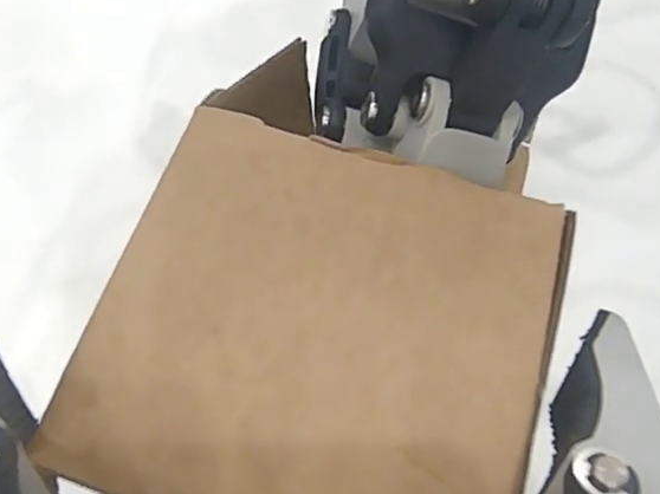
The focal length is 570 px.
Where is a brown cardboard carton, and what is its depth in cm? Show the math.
Pixel: (311, 363)
Endpoints: (114, 273), (533, 426)
Apparent span = √((533 - 114)² + (426 - 273)²) = 446 px
True span ≈ 8.3 cm
Depth = focal length × true span / apparent span = 570 × 8.3 / 446 = 10.6 cm
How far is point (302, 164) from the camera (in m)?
0.119
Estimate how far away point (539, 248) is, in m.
0.110
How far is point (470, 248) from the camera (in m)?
0.109
